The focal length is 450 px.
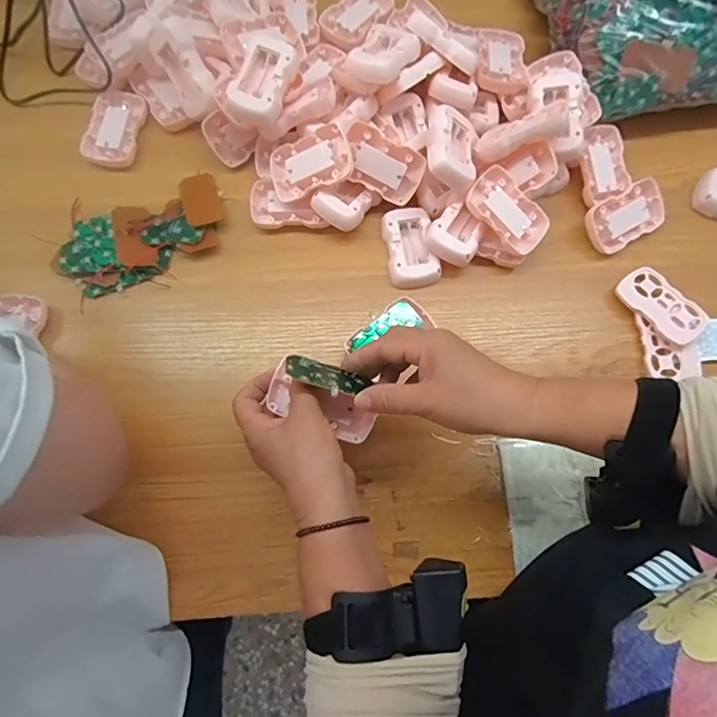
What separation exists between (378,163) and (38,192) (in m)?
0.390

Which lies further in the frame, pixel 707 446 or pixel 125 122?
pixel 125 122

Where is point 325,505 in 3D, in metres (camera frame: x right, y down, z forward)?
(-0.022, 0.099, 0.301)

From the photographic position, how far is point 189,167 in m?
0.523

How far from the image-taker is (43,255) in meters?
0.485

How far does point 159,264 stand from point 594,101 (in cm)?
51.4

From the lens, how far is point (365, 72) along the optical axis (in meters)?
0.460

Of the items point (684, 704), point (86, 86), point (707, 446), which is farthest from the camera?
point (86, 86)

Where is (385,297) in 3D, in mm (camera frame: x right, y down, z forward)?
(30, -67, 488)

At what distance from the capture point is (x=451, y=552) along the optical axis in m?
0.424

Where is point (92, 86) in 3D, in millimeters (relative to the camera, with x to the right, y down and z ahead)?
(-322, -329, 538)

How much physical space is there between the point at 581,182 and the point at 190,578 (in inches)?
23.64

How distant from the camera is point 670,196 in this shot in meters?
0.545

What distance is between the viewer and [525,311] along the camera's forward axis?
1.616ft

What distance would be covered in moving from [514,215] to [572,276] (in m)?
0.102

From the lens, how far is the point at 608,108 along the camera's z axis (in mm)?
526

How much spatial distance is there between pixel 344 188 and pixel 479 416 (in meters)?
0.314

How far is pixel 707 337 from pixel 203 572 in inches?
22.75

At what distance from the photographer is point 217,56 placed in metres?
0.498

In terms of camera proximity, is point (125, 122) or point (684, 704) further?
point (125, 122)

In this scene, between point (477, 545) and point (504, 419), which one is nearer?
point (504, 419)

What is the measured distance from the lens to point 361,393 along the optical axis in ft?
1.095

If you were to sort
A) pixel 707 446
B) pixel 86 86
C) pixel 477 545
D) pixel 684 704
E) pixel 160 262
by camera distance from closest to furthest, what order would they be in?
pixel 684 704
pixel 707 446
pixel 477 545
pixel 160 262
pixel 86 86
